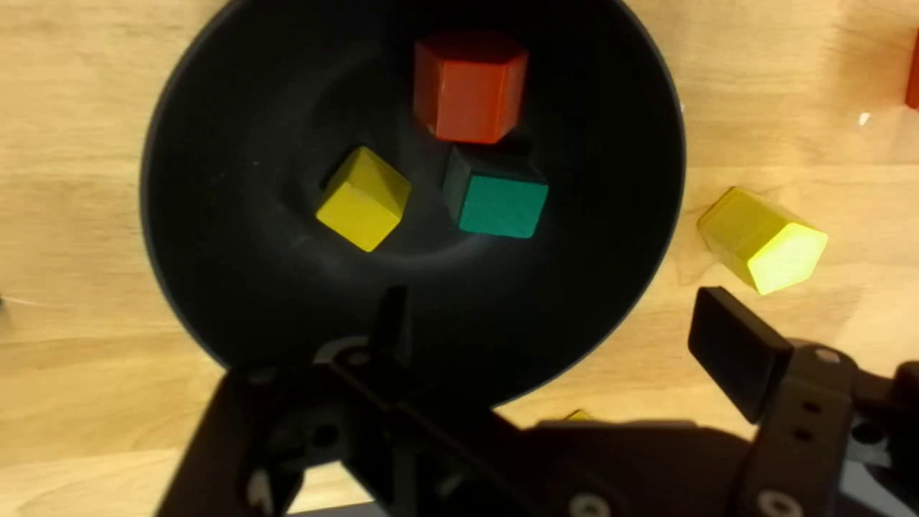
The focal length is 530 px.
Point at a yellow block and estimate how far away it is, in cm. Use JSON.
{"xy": [365, 204], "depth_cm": 19.7}
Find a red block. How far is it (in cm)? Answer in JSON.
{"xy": [469, 92], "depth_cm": 17.2}
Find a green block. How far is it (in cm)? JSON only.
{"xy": [502, 204], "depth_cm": 20.0}
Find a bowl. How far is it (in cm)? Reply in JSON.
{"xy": [230, 180], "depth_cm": 18.0}
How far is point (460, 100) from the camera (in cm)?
17.3
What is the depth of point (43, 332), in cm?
22.7
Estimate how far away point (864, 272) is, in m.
0.325
